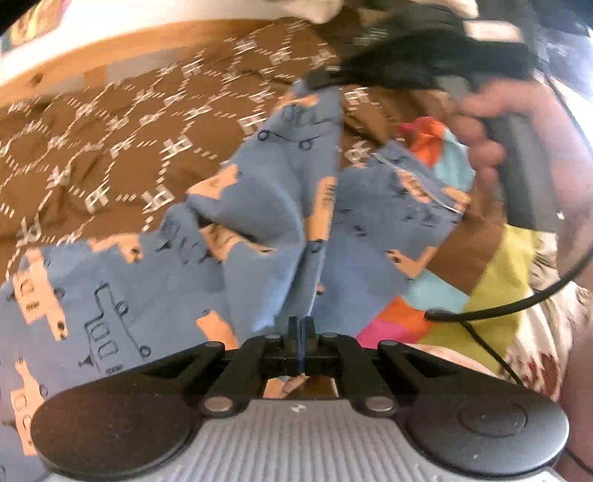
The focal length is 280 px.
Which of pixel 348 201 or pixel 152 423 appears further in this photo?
pixel 348 201

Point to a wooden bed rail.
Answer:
[92,63]

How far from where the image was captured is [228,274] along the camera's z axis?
0.19 m

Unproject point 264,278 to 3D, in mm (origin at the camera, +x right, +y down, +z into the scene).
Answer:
(-22, 13, 170)

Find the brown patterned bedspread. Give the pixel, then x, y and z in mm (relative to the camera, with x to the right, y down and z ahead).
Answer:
(111, 148), at (-227, -131, 254)

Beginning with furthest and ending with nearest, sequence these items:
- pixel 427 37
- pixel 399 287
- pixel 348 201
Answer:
pixel 348 201
pixel 399 287
pixel 427 37

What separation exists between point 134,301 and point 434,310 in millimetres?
239

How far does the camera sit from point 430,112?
32.2cm

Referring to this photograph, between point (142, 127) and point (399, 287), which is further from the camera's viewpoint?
point (142, 127)

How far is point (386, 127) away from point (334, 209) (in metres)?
0.15

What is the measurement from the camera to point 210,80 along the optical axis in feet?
1.19

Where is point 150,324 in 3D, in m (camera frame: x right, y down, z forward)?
(-0.109, 0.049, 0.175)

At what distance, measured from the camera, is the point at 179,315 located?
7.12 inches

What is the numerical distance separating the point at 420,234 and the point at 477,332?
4.29 inches

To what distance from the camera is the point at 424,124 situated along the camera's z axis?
0.29m

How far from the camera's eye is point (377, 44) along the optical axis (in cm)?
11.4

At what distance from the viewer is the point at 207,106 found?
29.8 centimetres

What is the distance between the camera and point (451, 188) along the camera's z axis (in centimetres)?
28.6

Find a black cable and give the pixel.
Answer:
(518, 304)

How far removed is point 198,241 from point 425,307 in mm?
190

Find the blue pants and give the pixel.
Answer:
(266, 207)
